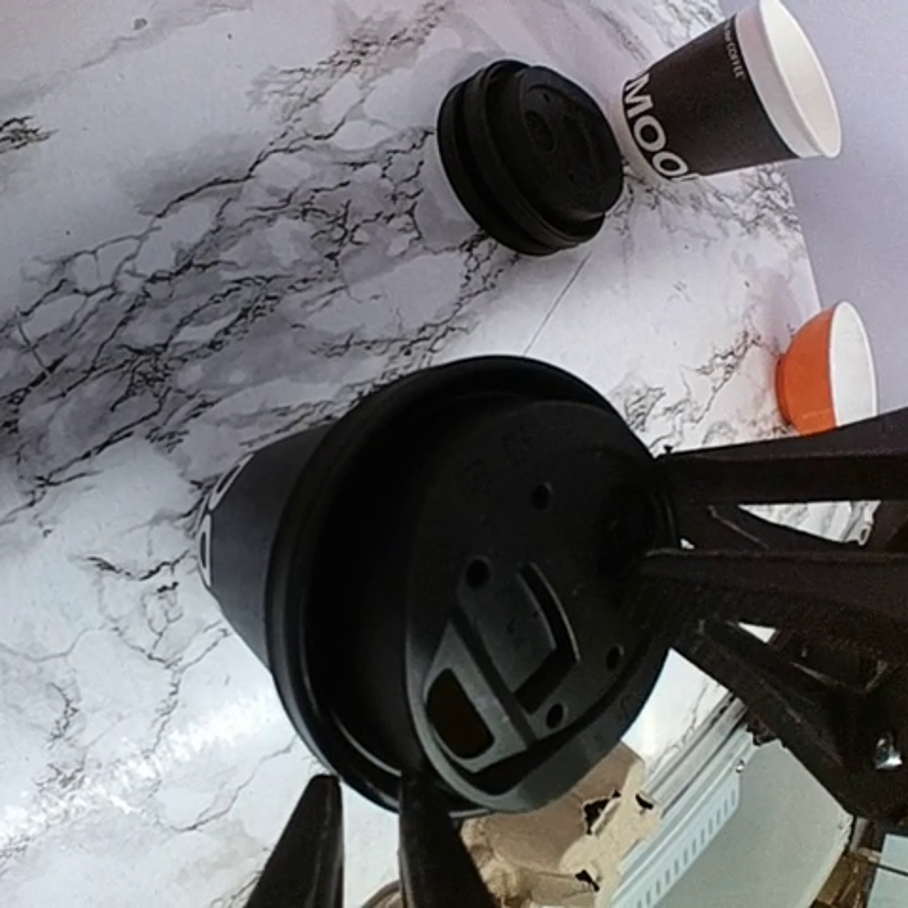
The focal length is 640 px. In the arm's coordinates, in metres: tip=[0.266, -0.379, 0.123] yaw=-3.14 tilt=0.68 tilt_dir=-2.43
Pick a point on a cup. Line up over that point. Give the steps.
Cup: pixel (738, 99)
Going straight down, the gripper lands at: (182, 638)
Offset right in the image ≈ 0.221 m
Offset up in the image ≈ 0.221 m
Image right, in the arm's axes = (cos(yaw), sin(yaw)) = (cos(-3.14), sin(-3.14)) = (-1.000, -0.002)
Image up, in the arm's axes = (-sin(yaw), cos(yaw)) = (0.002, -1.000)
Move = offset right × image right + offset up × image up = 0.221 × (-1.000, -0.002) + 0.221 × (0.002, -1.000) = (-0.221, -0.221) m
New position = tip + move = (0.266, -0.379) + (-0.221, -0.221) = (0.045, -0.600) m
Length of the move = √((-0.221)² + (-0.221)²) = 0.313 m
Lined up to begin with (within 0.02 m)? 0.313 ≥ 0.02, so no
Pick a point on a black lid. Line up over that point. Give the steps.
Black lid: pixel (532, 161)
Going straight down, the gripper lands at: (182, 638)
Offset right in the image ≈ 0.124 m
Offset up in the image ≈ 0.170 m
Image right, in the arm's axes = (cos(yaw), sin(yaw)) = (cos(-3.14), sin(-3.14)) = (-1.000, -0.002)
Image up, in the arm's axes = (-sin(yaw), cos(yaw)) = (0.002, -1.000)
Move = offset right × image right + offset up × image up = 0.124 × (-1.000, -0.002) + 0.170 × (0.002, -1.000) = (-0.124, -0.170) m
New position = tip + move = (0.266, -0.379) + (-0.124, -0.170) = (0.142, -0.549) m
Length of the move = √((-0.124)² + (-0.170)²) = 0.210 m
Lined up to begin with (within 0.02 m)? 0.210 ≥ 0.02, so no
